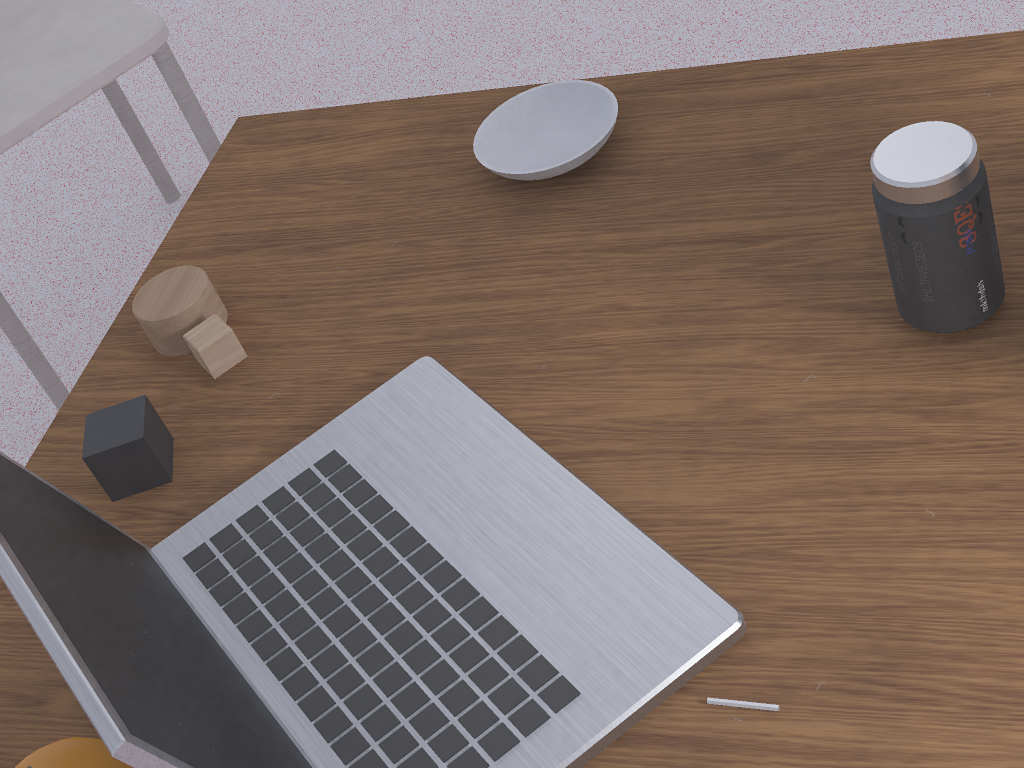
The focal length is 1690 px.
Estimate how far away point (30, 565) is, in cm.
76.6
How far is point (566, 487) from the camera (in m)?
0.939
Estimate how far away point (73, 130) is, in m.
3.184
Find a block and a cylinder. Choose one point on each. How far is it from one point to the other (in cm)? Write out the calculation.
Block: at (128, 448), depth ≈ 104.8 cm
Cylinder: at (176, 307), depth ≈ 114.6 cm
Gap across the image ≈ 9.3 cm
Depth gap = 114.6 - 104.8 = 9.8 cm
Straight-line distance = sqrt(gap across the image^2 + depth gap^2) = sqrt(9.3^2 + 9.8^2) = 13.5 cm
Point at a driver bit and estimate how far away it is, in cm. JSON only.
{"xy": [743, 704], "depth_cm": 80.9}
